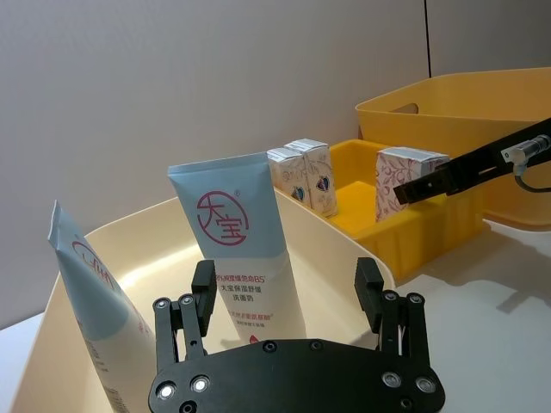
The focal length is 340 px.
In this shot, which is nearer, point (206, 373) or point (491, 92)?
point (206, 373)

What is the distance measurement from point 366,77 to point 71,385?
527 millimetres

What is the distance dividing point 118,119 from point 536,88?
0.550 meters

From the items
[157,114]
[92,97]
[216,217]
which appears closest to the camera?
[216,217]

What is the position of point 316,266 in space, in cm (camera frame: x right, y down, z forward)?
(4.3, 6.0, 34.7)

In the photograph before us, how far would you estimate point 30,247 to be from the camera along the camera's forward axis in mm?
418

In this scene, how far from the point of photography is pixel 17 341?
401mm

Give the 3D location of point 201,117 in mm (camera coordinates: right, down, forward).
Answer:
(-97, -120, 449)

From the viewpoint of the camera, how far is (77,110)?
1.285ft

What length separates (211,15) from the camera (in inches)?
16.30

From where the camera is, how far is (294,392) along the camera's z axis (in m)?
0.101

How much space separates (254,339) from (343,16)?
0.451m

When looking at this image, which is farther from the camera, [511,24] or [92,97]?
[511,24]

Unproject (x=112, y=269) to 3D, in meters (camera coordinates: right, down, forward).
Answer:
(-0.215, 0.082, 0.447)

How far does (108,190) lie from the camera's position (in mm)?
434

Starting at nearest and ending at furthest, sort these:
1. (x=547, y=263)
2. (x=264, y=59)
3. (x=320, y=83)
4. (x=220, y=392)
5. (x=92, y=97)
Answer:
1. (x=220, y=392)
2. (x=547, y=263)
3. (x=92, y=97)
4. (x=264, y=59)
5. (x=320, y=83)

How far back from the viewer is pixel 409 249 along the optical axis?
12.40 inches

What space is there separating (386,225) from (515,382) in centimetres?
13.5

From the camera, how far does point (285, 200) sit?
38.7cm

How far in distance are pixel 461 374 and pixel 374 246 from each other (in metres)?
0.110

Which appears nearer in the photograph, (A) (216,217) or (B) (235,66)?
(A) (216,217)

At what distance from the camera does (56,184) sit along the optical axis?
1.340 ft

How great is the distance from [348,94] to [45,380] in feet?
1.625
